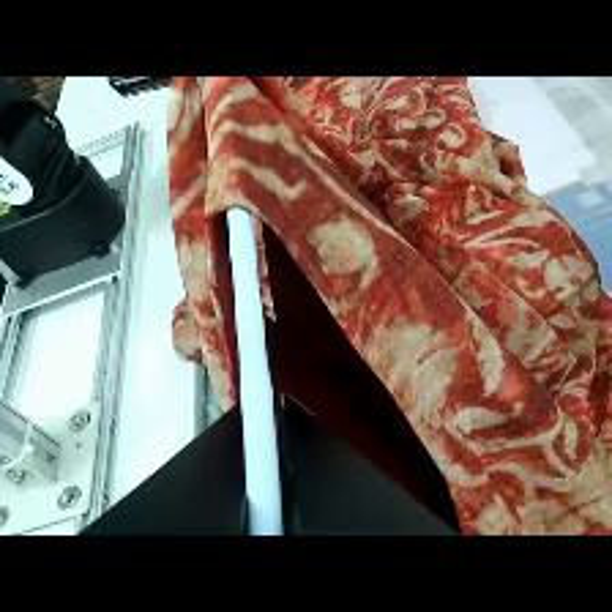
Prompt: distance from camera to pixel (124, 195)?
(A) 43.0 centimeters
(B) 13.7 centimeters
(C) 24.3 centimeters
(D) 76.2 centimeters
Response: D

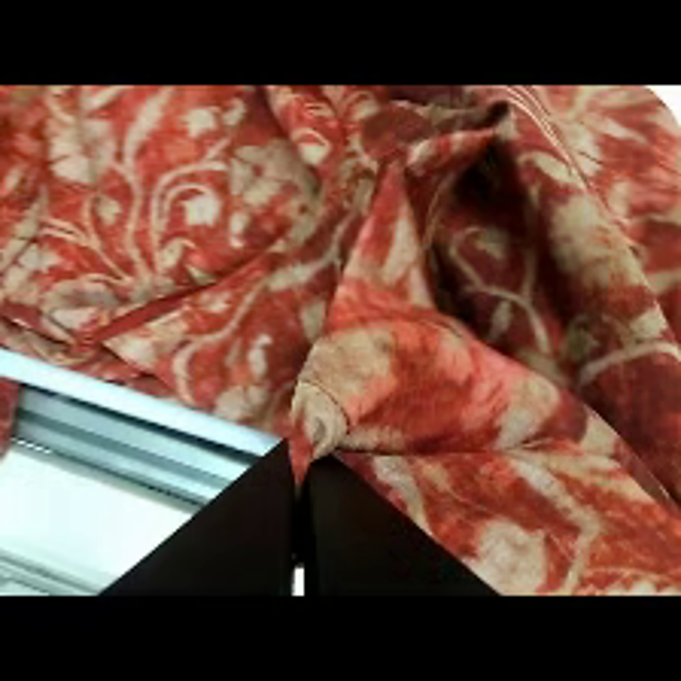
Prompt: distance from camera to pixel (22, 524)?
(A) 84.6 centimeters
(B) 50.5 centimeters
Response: B

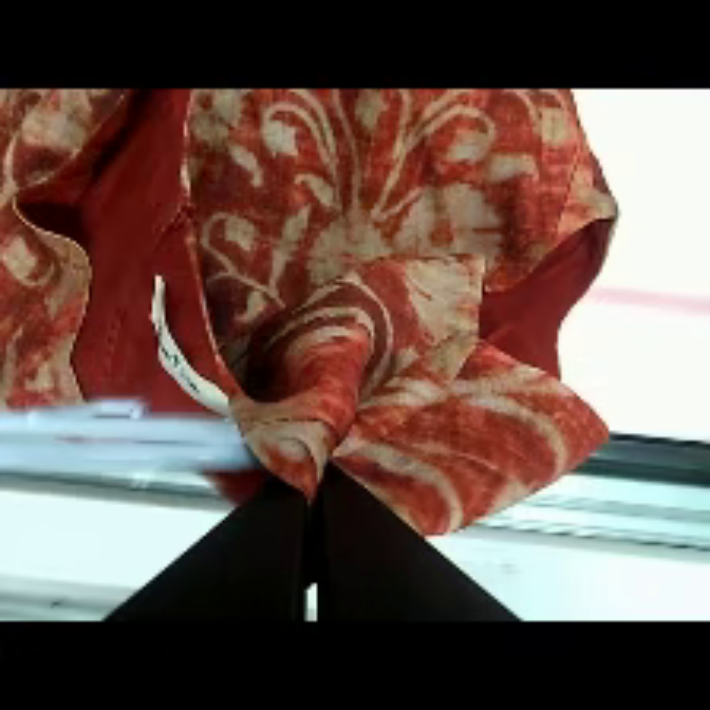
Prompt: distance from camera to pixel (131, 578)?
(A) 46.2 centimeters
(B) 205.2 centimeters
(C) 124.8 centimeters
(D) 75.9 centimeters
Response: A

